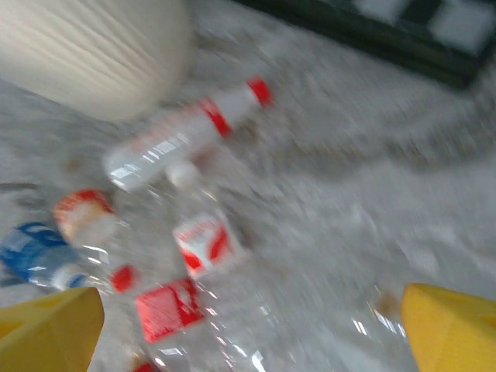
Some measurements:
### If you cut the picture in two and binned the half without the red label at <169, 308>, which half, right or left, did you bin?
right

### To drop the black-and-white checkerboard at <462, 25> out of the shot soonest, which way should the camera pan, right or left?
left

